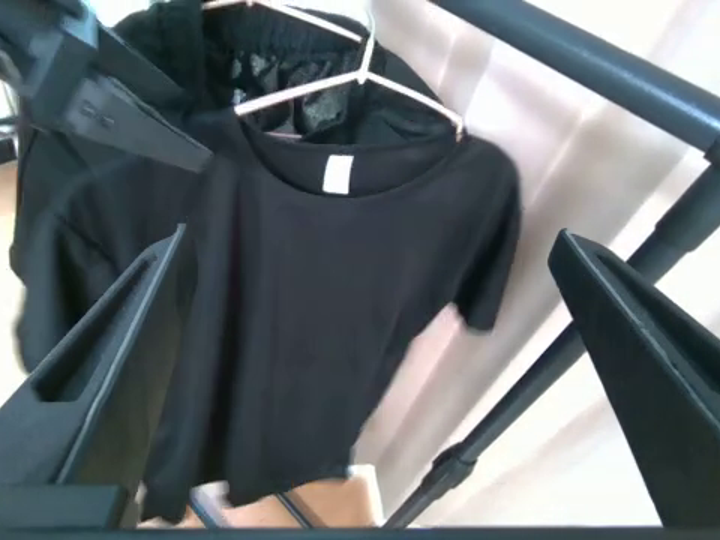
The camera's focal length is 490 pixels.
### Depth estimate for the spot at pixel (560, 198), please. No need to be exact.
approximately 55 centimeters

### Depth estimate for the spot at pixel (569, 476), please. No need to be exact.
approximately 81 centimeters

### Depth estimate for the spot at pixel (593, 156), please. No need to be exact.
approximately 51 centimeters

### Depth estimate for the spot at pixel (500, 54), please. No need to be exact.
approximately 52 centimeters

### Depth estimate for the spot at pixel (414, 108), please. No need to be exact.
approximately 48 centimeters

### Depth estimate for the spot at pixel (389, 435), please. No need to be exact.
approximately 117 centimeters

